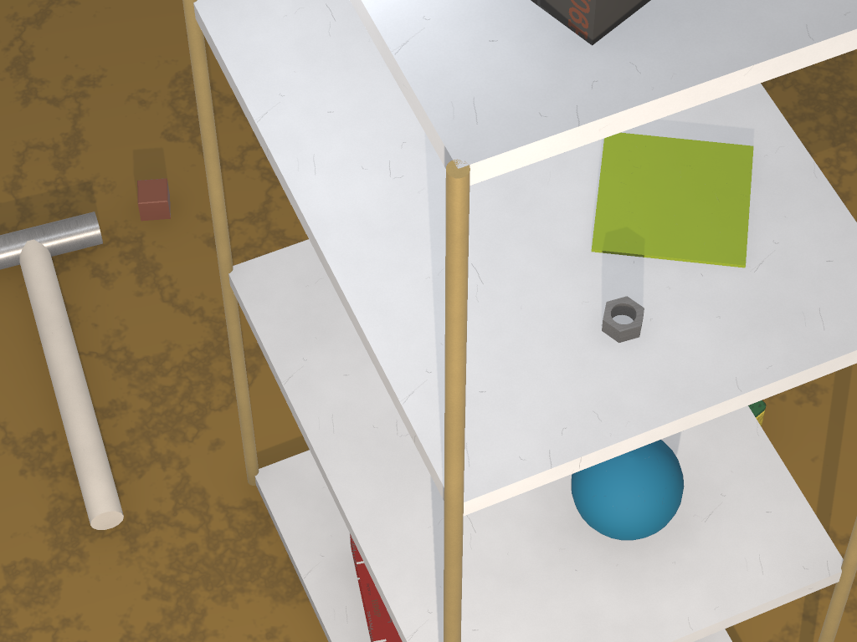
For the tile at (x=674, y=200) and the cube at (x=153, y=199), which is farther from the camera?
The cube
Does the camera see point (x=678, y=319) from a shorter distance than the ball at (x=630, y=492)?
Yes
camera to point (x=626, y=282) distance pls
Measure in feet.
3.8 feet
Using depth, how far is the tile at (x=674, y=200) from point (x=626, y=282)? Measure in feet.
0.2 feet
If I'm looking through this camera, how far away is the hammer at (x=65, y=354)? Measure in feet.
5.7 feet
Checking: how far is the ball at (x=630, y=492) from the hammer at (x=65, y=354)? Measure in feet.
1.9 feet
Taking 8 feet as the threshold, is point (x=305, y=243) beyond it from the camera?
No
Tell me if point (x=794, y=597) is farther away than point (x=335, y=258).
Yes
